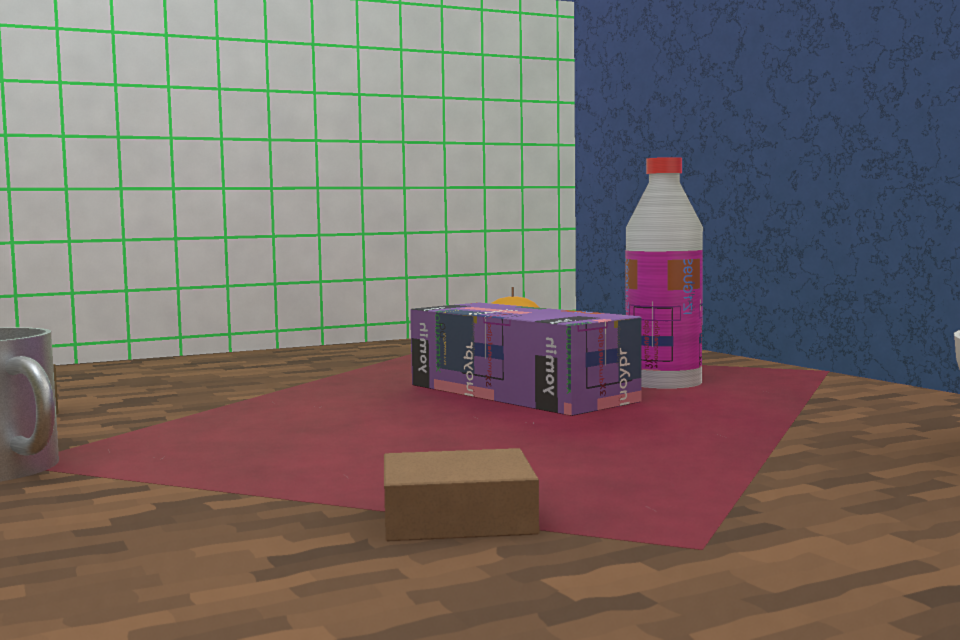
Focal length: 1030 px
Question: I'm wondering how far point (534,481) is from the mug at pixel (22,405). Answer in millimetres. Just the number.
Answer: 322

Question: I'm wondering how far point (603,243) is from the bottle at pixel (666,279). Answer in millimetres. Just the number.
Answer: 4489

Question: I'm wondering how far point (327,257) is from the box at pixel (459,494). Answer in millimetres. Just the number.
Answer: 758

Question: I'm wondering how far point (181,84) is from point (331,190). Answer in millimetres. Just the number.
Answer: 202

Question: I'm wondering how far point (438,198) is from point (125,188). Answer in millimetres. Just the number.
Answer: 367

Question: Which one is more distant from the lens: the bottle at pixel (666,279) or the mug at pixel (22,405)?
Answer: bottle

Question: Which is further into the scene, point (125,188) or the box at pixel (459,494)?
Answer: point (125,188)

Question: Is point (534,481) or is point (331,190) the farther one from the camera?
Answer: point (331,190)

